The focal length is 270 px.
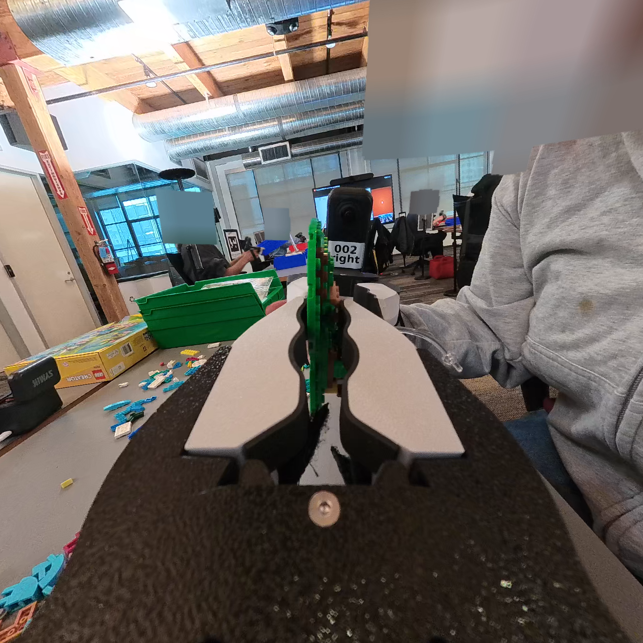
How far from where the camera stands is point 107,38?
6.803ft

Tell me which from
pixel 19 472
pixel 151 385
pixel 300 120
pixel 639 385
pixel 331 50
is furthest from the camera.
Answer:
pixel 300 120

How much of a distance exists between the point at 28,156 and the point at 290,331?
593.2cm

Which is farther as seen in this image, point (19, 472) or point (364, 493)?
point (19, 472)

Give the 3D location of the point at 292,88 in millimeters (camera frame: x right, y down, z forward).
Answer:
(-421, -3385, 3920)

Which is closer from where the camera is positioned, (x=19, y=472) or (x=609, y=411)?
(x=609, y=411)

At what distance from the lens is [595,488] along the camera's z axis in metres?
0.24

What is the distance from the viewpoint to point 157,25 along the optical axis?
201.9 centimetres

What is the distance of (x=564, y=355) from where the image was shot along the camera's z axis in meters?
0.24

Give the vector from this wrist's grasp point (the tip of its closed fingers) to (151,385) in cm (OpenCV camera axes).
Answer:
(-28.4, 11.7, 30.7)

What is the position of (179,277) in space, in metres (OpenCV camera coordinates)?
(-2.527, -0.781, 4.785)

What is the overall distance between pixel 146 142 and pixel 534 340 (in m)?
5.87

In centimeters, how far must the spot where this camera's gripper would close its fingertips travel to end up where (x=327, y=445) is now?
17.9

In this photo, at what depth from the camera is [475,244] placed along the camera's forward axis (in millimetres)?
2476

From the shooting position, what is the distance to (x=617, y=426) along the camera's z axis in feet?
0.66

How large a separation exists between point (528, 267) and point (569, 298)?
0.06m

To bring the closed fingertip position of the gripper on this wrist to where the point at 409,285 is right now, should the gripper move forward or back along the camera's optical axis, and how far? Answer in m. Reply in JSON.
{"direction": "forward", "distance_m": 3.873}

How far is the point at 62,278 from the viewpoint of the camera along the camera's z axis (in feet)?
13.22

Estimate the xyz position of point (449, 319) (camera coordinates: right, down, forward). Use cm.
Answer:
(16.0, -0.2, 33.8)

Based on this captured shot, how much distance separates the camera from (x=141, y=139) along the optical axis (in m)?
4.26

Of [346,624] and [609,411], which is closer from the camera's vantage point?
[346,624]

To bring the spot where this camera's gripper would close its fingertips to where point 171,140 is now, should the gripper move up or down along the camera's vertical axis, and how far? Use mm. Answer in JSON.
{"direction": "up", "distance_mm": 3213}

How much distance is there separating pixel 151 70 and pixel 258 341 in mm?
5501

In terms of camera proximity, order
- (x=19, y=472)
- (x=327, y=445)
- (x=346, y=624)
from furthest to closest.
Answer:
1. (x=19, y=472)
2. (x=327, y=445)
3. (x=346, y=624)

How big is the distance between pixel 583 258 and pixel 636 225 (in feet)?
0.12

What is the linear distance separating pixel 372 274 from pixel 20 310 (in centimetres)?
492.2

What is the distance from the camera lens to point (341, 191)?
25.8 centimetres
